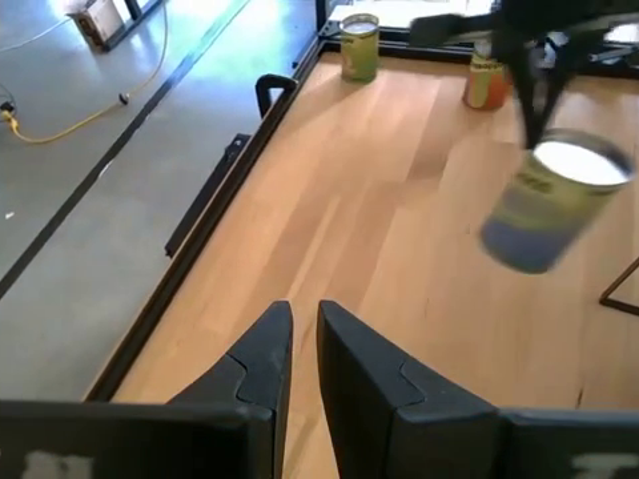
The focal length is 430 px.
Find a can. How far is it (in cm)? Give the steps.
Pixel: (578, 168)
Edges: (519, 169), (584, 228)
Size in the image = √((584 - 519)² + (228 - 169)²) = 88 px
Real size ≈ 6.3 cm
Distance = focal length × real size / size in the image = 430 × 6.3 / 88 = 30.8 cm
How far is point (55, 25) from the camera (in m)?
3.14
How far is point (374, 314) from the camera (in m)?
0.53
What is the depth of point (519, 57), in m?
0.29
